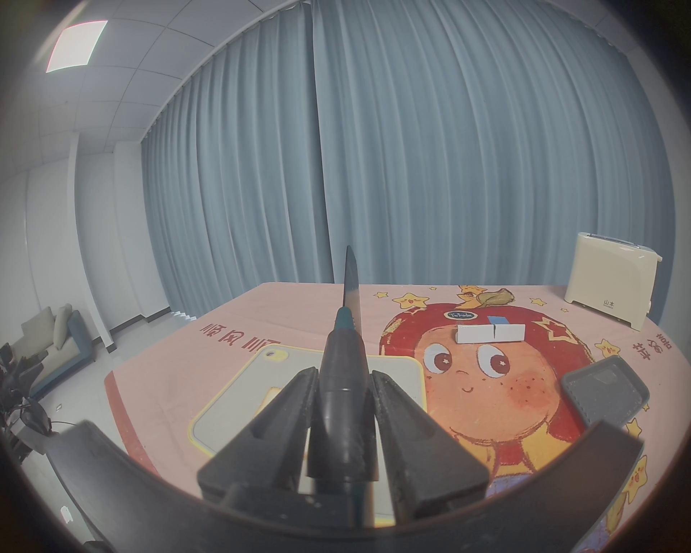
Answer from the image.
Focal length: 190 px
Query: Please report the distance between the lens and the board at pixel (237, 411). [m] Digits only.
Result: 0.175
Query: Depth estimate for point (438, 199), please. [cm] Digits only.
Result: 81.3
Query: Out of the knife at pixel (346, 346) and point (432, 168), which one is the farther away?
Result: point (432, 168)
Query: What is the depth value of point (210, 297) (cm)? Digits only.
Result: 170.8
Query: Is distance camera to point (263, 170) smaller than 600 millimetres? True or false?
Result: False.
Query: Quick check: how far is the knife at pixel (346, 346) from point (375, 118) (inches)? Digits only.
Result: 44.8
